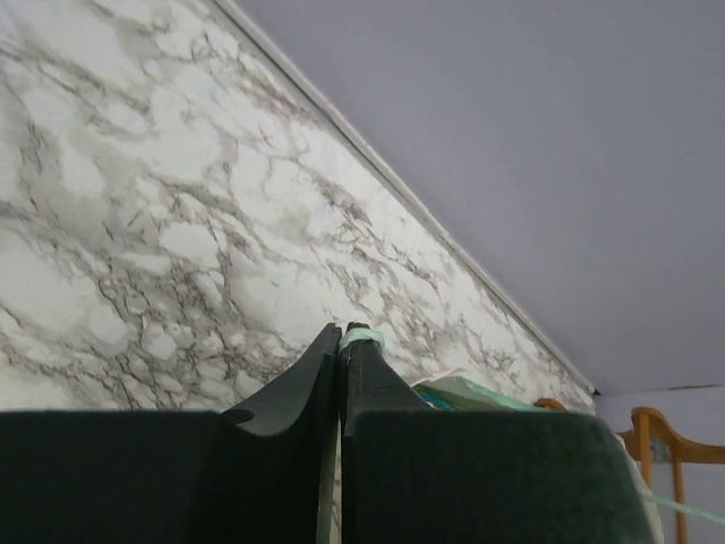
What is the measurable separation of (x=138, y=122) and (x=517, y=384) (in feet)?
2.123

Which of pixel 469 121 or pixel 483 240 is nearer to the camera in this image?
pixel 469 121

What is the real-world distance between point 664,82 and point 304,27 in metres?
0.399

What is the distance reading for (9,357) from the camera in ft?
0.983

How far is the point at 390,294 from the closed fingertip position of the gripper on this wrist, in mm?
428

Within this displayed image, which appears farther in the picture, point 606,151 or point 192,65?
point 606,151

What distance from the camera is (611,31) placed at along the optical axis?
430 millimetres

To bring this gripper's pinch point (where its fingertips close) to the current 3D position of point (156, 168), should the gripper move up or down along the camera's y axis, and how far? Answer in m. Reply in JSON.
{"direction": "up", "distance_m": 0.119}

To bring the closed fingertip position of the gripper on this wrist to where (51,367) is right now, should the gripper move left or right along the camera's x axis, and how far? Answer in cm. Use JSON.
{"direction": "left", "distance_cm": 21.8}

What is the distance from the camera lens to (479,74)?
1.656 feet

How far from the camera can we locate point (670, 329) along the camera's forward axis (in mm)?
739

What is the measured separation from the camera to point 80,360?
326mm

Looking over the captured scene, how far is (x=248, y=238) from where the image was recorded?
0.452m

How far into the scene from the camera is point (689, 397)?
0.843 metres

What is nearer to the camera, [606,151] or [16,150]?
[16,150]

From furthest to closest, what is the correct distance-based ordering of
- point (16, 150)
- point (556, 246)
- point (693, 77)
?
point (556, 246), point (693, 77), point (16, 150)

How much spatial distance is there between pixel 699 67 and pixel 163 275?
0.545 meters

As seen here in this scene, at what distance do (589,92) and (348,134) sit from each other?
0.968ft

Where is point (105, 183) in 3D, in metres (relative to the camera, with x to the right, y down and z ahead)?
(-0.220, -0.080, 0.371)

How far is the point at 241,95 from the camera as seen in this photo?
19.44 inches

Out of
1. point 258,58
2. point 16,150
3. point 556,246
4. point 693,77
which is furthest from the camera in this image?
point 556,246

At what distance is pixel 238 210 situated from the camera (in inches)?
17.84

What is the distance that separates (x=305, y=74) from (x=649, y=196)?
465mm

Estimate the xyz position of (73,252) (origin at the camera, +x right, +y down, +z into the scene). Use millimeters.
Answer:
(-228, -20, 341)

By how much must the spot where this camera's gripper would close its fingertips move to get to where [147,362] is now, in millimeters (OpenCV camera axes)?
(-170, 50, 209)

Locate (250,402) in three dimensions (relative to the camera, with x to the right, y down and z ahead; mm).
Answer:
(-22, 23, 82)

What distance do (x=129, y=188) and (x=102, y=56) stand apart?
0.128 meters
